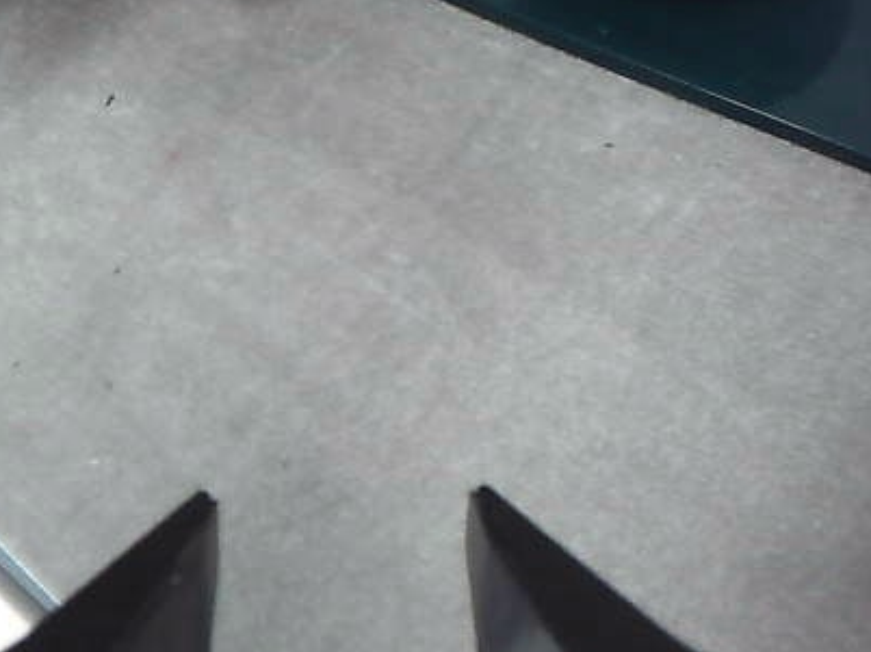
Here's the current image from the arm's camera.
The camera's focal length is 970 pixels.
[INFO] the dark tray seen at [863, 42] left/right of gripper: Right.
